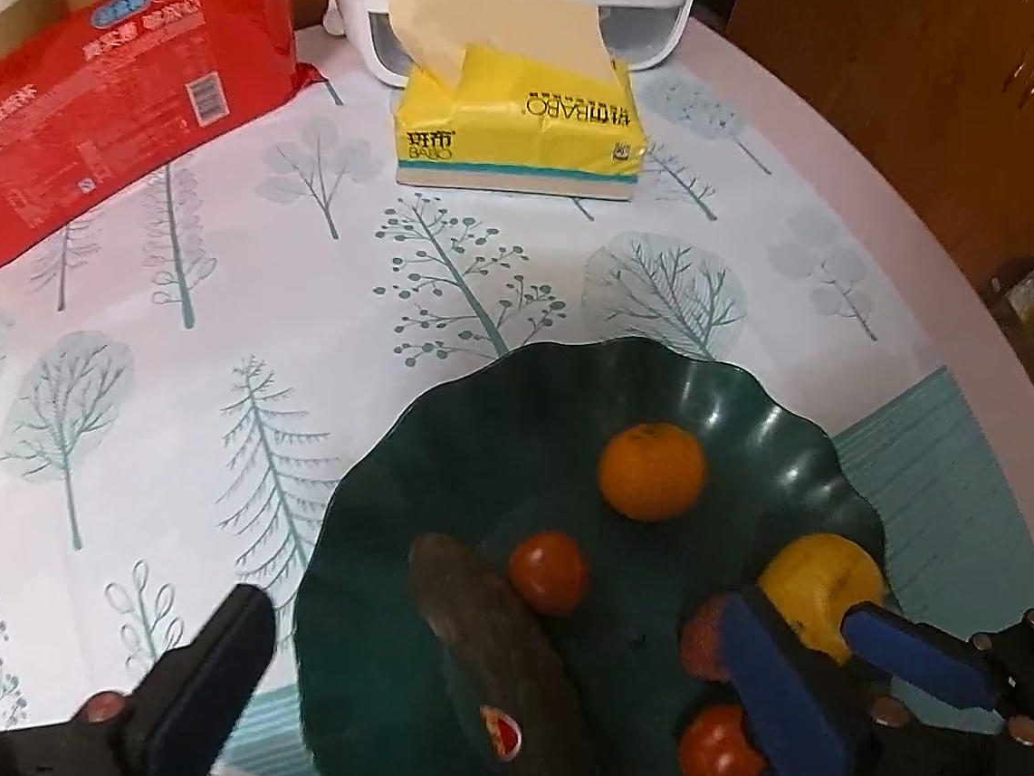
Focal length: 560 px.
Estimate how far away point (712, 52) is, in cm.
39.4
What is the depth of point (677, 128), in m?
0.332
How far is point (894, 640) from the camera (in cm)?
12.5
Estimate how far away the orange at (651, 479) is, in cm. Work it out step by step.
Real size ≈ 3.6 cm
Edges: (651, 424), (651, 521)
Size in the image = 521 − 424 = 97 px
Depth = focal length × real size ÷ size in the image = 560 × 3.6 ÷ 97 = 20.8 cm
